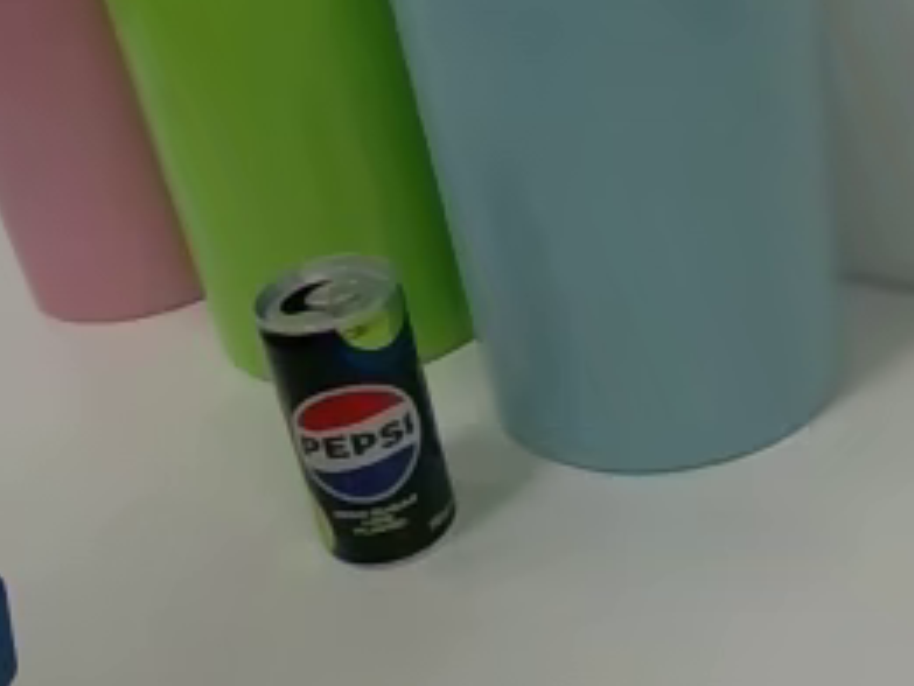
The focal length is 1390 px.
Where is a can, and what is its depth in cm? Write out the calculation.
Pixel: (344, 365)
Edge pixels: (317, 259), (396, 557)
Size in the image = sqrt((396 - 317)^2 + (557 - 259)^2) = 308 px
Actual size: about 11.2 cm
Depth = focal length * actual size / size in the image = 1390 * 11.2 / 308 = 50.5 cm
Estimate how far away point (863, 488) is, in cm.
49.1
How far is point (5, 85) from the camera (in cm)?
67.6
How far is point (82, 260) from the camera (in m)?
0.720
